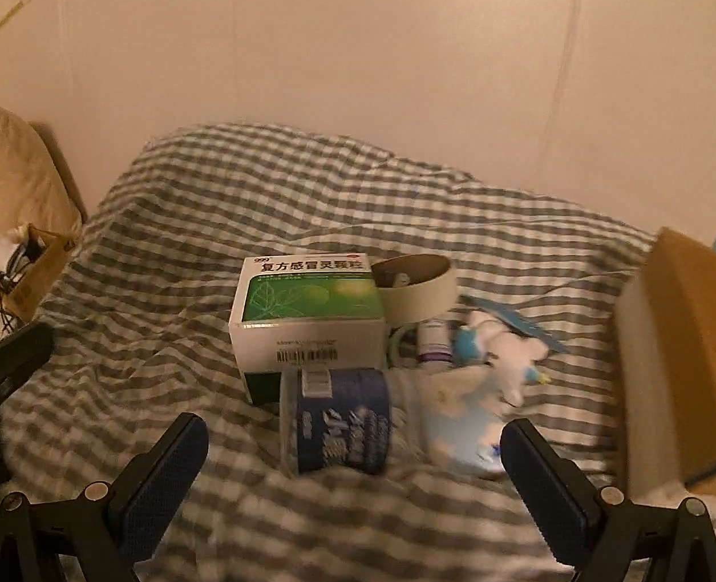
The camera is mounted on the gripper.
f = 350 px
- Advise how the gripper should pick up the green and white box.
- Grip it gently by two opposite sides so the cardboard isn't crushed.
- At what distance from the camera does the small bottle at (433, 342) appear, in m?
- 0.254m
- What depth would a depth sensor at the camera report for the point at (202, 198), in m?
- 0.337m
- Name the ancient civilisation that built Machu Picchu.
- Machu Picchu was built by the Inca civilisation.
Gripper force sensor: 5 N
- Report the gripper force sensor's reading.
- The gripper force sensor reads 5 N.
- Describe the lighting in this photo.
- The lighting is dim and has a warm, yellowish tint.
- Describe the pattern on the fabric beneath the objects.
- The fabric has a checked pattern of dark and light squares.
